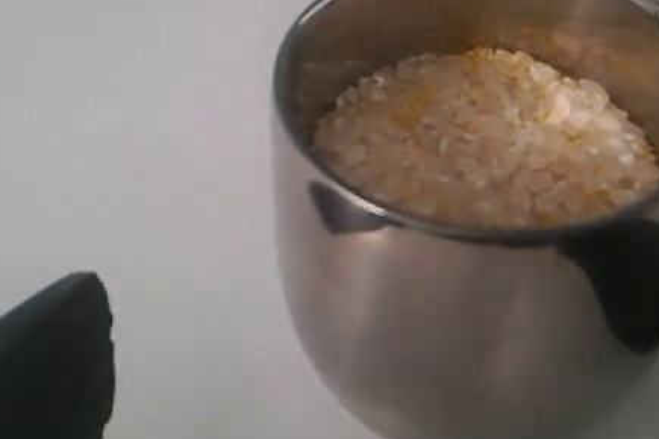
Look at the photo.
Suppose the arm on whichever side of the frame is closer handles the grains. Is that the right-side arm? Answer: yes
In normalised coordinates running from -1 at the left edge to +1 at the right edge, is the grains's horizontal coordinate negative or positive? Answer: positive
